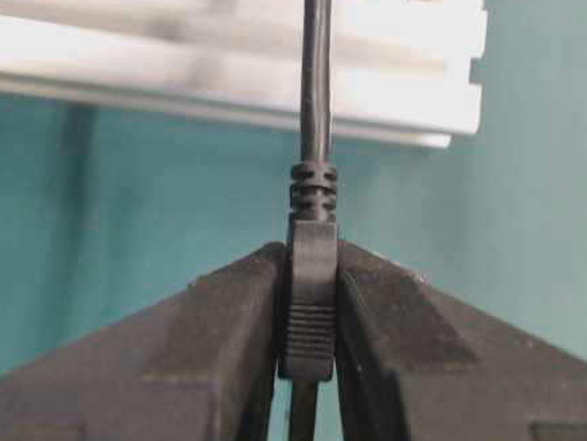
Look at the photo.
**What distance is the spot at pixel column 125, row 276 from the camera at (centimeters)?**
about 21.1cm

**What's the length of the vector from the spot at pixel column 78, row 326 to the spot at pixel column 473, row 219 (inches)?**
about 4.2in

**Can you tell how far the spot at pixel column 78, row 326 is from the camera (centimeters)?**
about 20.8cm

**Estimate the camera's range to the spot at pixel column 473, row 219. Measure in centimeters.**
about 22.9cm

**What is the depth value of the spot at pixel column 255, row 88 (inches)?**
about 7.6in

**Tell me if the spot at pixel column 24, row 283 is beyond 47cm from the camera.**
no

